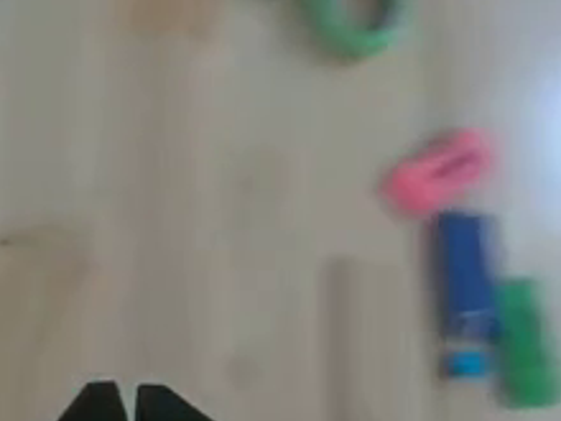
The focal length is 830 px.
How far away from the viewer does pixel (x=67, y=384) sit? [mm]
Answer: 258 millimeters.
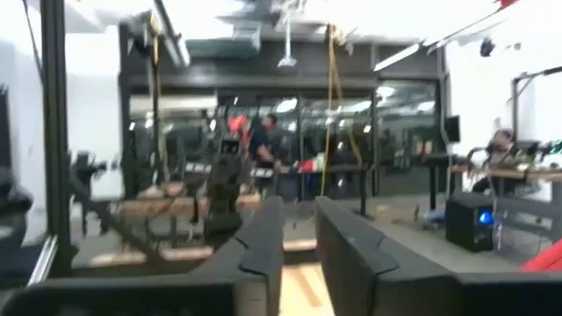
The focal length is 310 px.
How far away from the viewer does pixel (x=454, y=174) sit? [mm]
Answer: 3728 millimeters.
